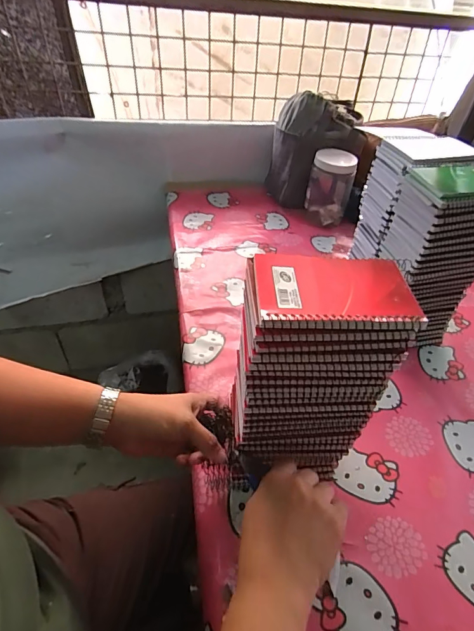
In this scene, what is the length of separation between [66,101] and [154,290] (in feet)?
1.688

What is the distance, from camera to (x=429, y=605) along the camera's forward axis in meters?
0.384

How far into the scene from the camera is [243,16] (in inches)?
34.12

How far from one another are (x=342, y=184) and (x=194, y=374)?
1.864 ft

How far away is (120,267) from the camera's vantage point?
1117 millimetres

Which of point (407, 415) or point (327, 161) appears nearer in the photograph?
point (407, 415)

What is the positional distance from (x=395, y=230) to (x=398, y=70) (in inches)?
26.48

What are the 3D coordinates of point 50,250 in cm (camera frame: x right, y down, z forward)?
(-47.7, -16.5, 103.4)

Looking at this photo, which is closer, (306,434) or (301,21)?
(306,434)

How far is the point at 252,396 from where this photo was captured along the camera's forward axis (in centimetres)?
35.1

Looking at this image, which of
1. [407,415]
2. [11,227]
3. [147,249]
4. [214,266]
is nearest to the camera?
[407,415]

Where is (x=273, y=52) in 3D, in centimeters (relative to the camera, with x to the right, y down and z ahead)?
(8.9, -61.9, 92.2)

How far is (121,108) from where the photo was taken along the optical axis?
1.331 m

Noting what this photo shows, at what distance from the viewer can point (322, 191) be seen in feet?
2.975

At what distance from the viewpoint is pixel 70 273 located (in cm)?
108.1

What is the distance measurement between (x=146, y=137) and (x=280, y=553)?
0.941 metres

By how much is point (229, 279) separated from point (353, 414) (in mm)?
440

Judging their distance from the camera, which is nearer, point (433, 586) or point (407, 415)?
point (433, 586)

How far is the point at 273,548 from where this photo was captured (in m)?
0.298

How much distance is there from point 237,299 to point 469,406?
427mm

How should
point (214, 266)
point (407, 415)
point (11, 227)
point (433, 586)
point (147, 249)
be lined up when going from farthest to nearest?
point (147, 249) > point (11, 227) > point (214, 266) > point (407, 415) > point (433, 586)

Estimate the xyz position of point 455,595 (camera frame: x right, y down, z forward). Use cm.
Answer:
(23.5, 30.2, 39.1)

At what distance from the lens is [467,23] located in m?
0.945
